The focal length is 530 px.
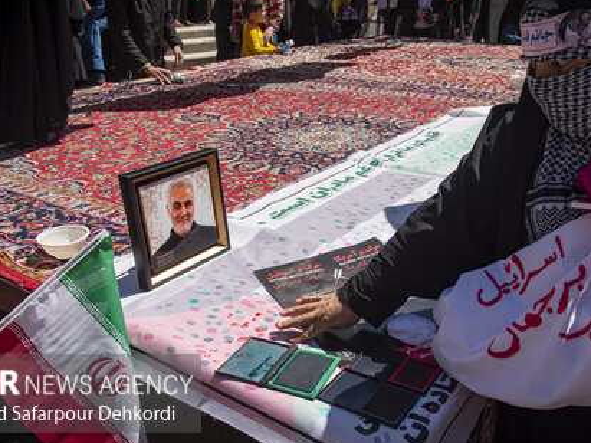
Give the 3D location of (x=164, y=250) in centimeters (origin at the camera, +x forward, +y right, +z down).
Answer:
(152, -36, 8)

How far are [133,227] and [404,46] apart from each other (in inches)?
248

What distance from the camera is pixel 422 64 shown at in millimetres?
5614

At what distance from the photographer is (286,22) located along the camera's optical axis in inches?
350

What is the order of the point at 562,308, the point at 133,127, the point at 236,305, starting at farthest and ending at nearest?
the point at 133,127 → the point at 236,305 → the point at 562,308

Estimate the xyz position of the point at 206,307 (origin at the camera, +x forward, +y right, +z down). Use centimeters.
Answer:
(145, -24, 23)

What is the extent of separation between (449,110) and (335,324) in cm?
286

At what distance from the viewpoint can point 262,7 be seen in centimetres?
544

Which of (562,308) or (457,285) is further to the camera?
(457,285)

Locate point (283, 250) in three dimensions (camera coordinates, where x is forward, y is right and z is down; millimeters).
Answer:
(1773, -36, 97)

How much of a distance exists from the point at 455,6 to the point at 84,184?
9075 millimetres

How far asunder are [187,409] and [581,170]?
1401 millimetres

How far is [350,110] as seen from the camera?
3.84m

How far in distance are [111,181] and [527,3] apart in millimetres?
1989

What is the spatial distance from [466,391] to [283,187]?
1448mm

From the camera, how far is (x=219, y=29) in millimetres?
7577

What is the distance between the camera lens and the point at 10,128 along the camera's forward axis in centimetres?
305

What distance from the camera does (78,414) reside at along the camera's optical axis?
3.47 feet

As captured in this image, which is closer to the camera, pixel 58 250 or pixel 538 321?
pixel 538 321

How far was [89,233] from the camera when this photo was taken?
5.98ft

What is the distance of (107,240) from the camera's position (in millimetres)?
1147

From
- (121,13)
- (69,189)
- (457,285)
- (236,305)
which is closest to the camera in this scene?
(457,285)

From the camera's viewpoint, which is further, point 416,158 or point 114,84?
point 114,84
